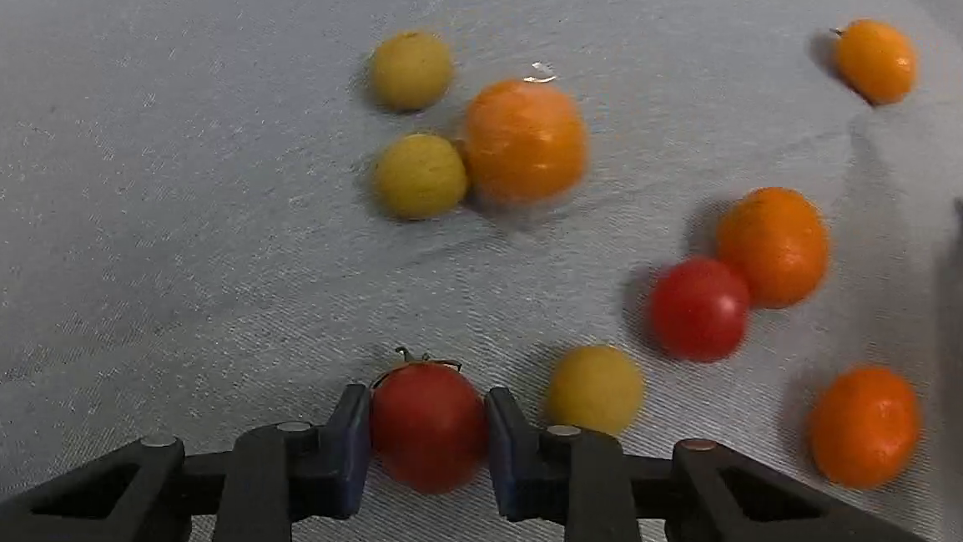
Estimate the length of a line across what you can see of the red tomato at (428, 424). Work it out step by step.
True size ≈ 3.1 cm
Edges: (424, 361), (434, 493)
Size in pixels = √((434 - 424)² + (493 - 361)²) = 132 px
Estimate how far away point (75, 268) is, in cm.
17.9
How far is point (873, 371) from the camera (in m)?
0.152
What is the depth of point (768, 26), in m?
0.221
